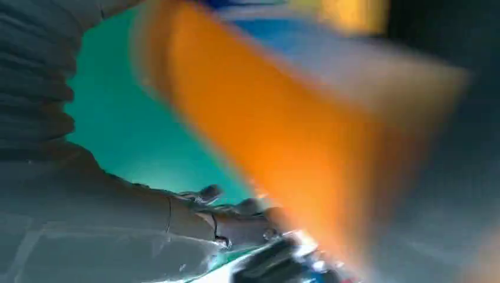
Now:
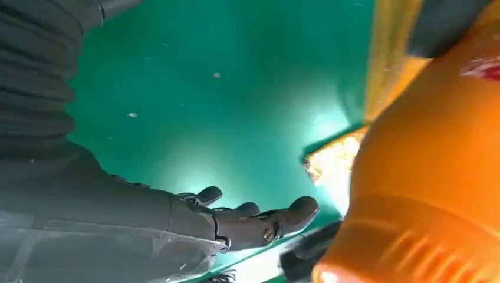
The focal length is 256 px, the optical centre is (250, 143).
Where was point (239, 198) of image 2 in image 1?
hidden
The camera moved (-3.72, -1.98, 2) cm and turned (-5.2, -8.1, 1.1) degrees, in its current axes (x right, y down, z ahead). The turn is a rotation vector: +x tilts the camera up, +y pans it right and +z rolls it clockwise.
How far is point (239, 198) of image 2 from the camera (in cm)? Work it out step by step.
Match in image 1: hidden, so can't triangulate
Depth by eye ≈ 45.7 cm
